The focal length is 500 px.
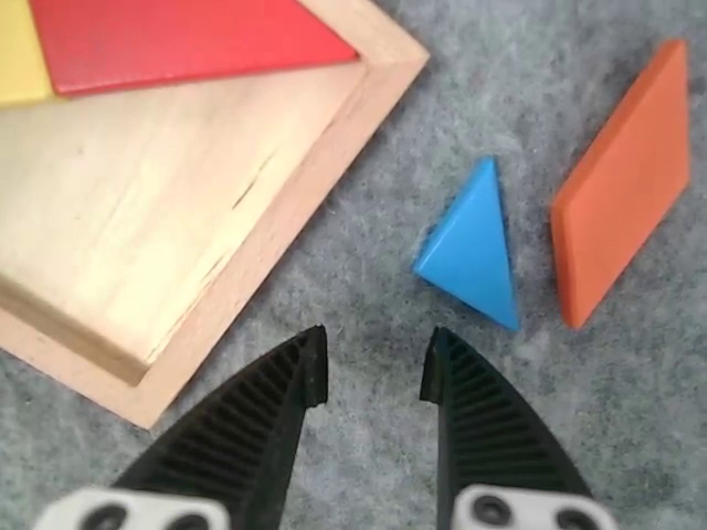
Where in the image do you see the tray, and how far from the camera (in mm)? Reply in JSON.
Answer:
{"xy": [167, 199], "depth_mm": 126}

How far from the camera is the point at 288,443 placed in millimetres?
97

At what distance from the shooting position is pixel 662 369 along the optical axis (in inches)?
5.95

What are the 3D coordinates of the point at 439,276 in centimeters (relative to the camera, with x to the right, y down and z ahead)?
(2.0, 0.3, 12.9)

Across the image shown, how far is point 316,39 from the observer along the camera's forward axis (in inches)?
4.44

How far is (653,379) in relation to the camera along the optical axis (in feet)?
0.498

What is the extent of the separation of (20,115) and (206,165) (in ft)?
0.145

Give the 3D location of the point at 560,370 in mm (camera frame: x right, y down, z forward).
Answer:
(59, 31, 149)

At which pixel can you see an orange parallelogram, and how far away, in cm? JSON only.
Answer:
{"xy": [619, 182], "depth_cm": 12.5}

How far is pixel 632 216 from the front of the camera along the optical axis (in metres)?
0.128

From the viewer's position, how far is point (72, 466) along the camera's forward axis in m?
0.144

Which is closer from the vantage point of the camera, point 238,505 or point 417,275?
point 238,505

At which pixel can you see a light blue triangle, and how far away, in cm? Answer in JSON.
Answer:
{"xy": [475, 248], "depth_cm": 12.8}

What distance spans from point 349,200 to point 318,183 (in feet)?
0.041

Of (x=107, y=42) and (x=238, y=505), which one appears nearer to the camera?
(x=238, y=505)

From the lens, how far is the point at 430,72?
0.124 meters

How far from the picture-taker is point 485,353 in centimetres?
14.5

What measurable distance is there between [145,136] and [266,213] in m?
0.035

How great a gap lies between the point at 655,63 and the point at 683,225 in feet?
0.151
